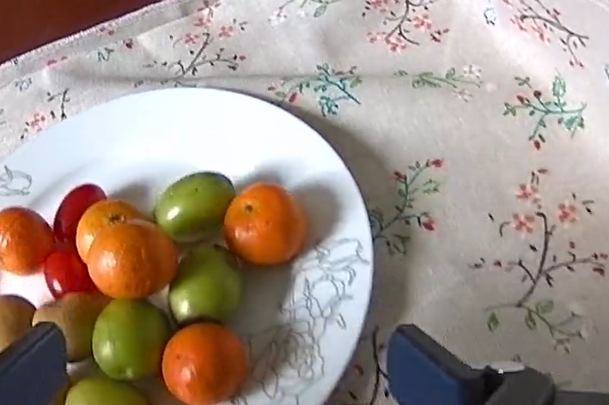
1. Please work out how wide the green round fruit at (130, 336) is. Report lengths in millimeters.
28 millimeters
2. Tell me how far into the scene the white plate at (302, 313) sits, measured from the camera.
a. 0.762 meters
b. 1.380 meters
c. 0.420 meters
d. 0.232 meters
d
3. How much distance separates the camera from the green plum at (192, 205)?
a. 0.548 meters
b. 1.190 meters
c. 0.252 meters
c
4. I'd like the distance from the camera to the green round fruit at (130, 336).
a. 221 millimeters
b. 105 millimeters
a
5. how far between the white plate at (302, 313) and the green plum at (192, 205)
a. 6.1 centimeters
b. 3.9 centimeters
a
